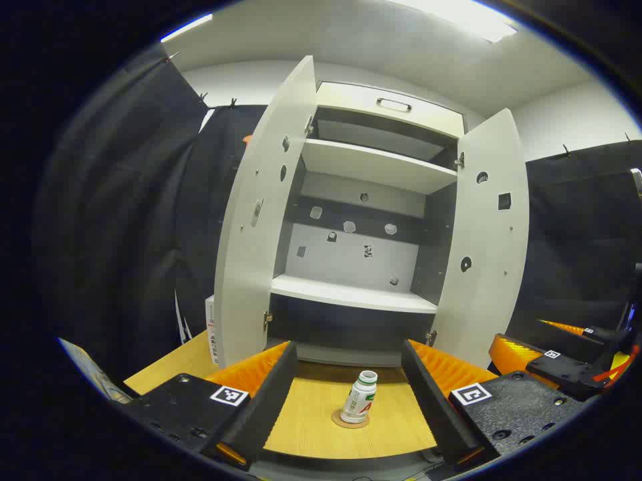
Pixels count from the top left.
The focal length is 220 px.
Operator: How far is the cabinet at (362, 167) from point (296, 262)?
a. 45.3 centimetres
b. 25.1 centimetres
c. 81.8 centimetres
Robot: a
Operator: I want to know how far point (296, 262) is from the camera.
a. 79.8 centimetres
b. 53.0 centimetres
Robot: a
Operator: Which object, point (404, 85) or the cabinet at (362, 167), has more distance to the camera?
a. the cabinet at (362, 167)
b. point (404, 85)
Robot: b
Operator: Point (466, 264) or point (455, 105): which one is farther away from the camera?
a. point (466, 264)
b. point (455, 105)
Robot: b
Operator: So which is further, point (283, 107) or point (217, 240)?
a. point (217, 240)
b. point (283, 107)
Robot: a
